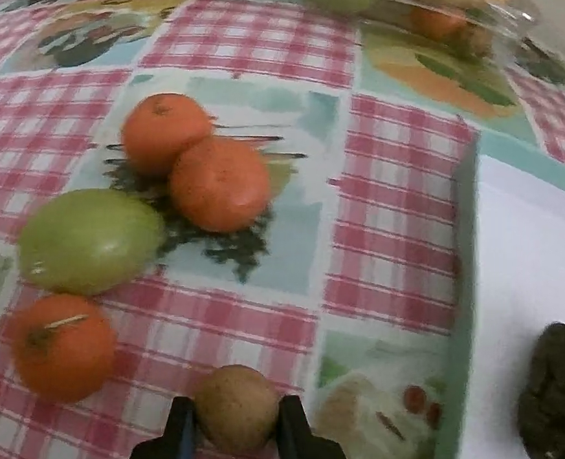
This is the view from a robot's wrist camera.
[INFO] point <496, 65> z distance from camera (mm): 259
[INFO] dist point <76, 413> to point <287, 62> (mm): 202
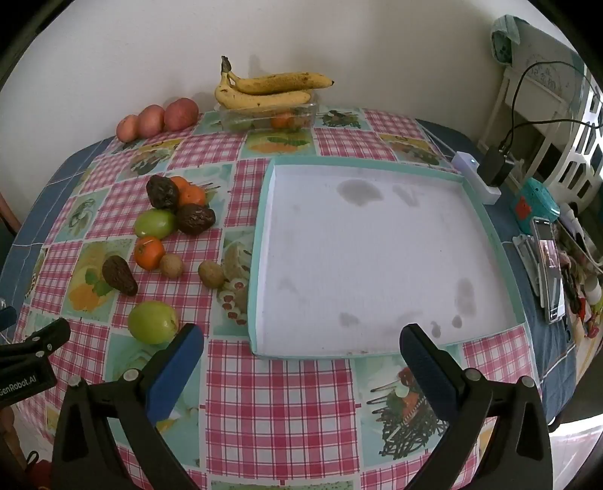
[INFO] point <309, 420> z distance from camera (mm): 149
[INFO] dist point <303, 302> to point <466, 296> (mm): 179
